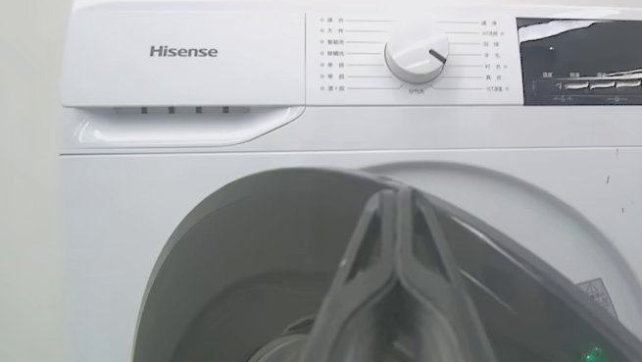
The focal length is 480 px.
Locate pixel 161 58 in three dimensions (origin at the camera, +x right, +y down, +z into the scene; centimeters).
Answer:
(-13.4, -10.5, 44.2)

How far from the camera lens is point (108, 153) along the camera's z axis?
43.8 cm

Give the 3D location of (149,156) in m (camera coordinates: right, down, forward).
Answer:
(-0.140, -0.021, 0.436)

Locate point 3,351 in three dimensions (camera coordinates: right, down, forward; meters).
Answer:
(-0.620, 0.338, 1.076)

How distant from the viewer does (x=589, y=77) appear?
410mm

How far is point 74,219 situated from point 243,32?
20.9 cm

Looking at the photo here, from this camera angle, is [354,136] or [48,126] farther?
[48,126]

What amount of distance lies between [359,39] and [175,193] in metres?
0.20

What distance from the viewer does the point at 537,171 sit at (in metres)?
0.41

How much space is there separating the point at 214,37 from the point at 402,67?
16.5 cm

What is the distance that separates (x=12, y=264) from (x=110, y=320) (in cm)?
75.1

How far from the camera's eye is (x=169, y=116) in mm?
437

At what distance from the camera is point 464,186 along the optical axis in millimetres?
421

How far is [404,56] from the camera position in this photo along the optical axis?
1.353 ft

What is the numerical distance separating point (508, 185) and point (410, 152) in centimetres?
9.6

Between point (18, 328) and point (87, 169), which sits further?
point (18, 328)

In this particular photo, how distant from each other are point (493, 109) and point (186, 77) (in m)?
0.27

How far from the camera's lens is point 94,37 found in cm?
45.0

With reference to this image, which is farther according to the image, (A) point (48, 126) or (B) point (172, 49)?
(A) point (48, 126)

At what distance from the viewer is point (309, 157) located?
0.42 meters

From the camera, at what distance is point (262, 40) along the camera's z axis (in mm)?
438
